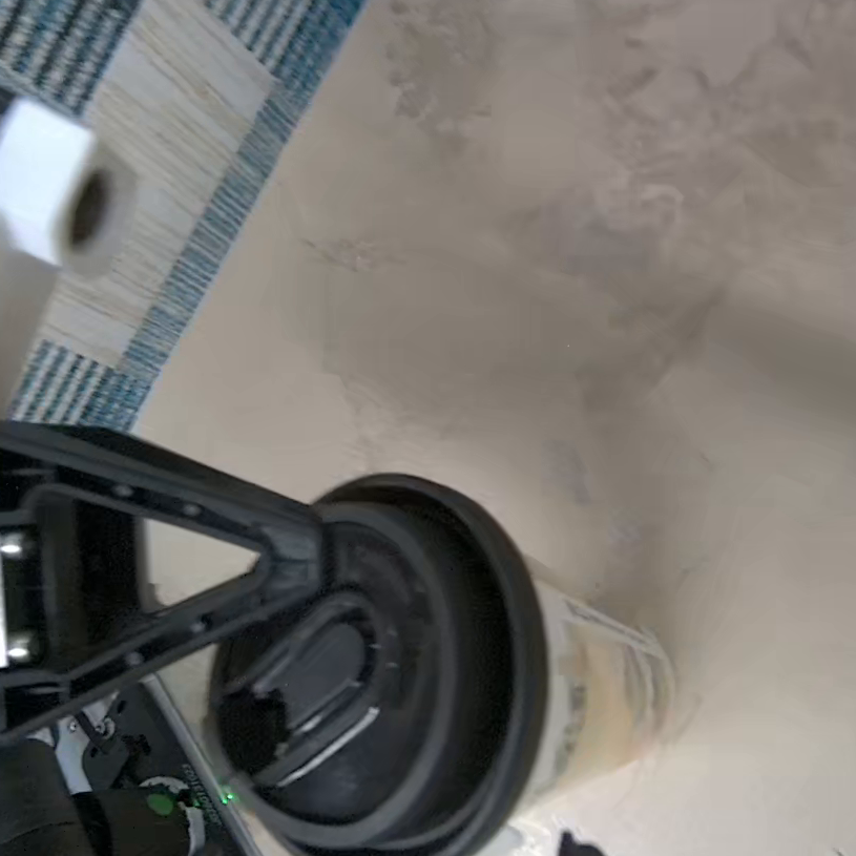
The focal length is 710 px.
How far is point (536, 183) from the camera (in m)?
0.389
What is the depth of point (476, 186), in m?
0.413
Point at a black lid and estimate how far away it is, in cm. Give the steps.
Position in the image: (381, 702)
Edge pixels: (287, 844), (501, 531)
Span in the image = √((501 − 287)² + (844 − 531)²) = 379 px
Real span ≈ 8.0 cm
Depth = focal length × real span ÷ span in the image = 710 × 8.0 ÷ 379 = 15.0 cm
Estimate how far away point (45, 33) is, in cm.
46.6
